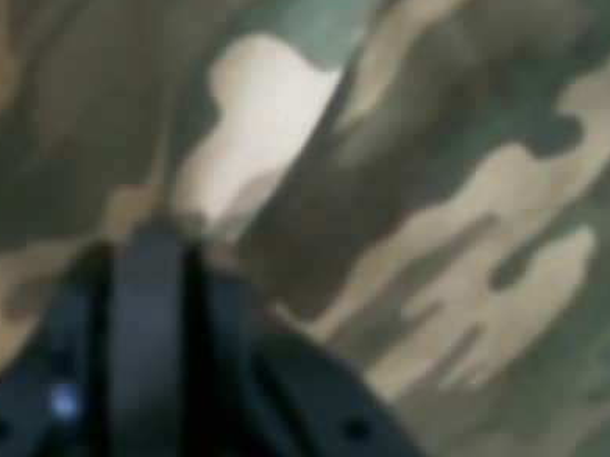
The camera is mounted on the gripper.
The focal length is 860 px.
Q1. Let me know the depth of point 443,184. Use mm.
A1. 174 mm

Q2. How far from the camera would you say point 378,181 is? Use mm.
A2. 175 mm

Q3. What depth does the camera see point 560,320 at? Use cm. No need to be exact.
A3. 17 cm

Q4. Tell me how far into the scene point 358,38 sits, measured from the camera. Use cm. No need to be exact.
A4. 18 cm

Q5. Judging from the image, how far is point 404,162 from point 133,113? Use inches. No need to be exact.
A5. 2 in

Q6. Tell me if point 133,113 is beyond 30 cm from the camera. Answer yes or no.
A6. no

